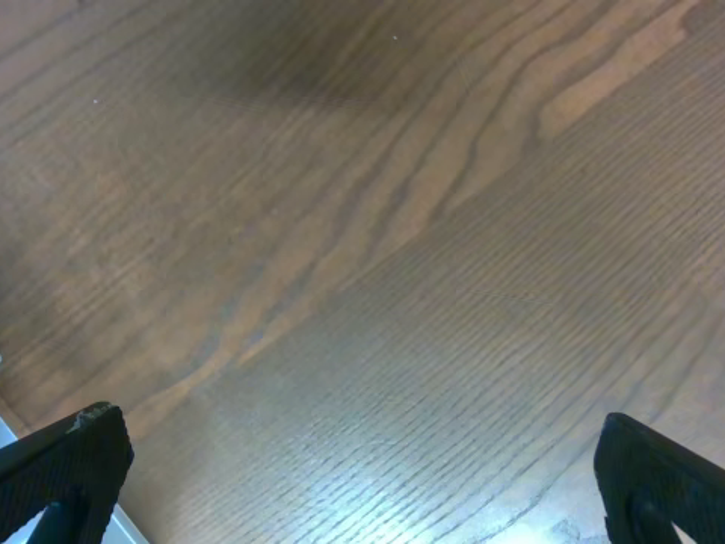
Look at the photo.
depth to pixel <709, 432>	279 mm
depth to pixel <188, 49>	292 mm
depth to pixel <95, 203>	294 mm
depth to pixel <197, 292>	291 mm
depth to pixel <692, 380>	279 mm
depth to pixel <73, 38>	295 mm
